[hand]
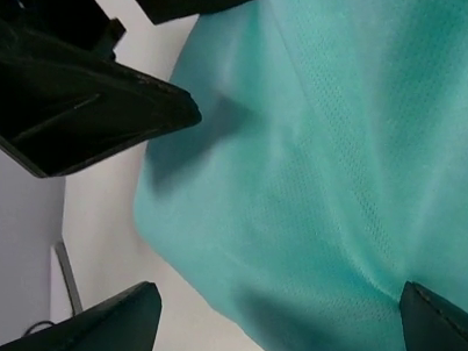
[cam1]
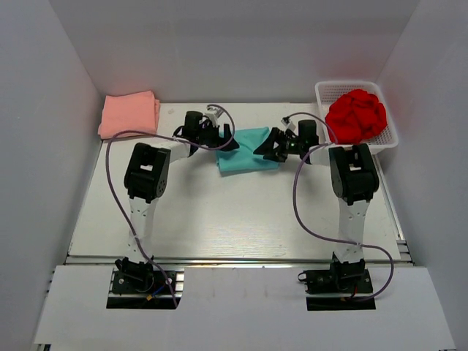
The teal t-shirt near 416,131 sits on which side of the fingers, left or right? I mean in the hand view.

right

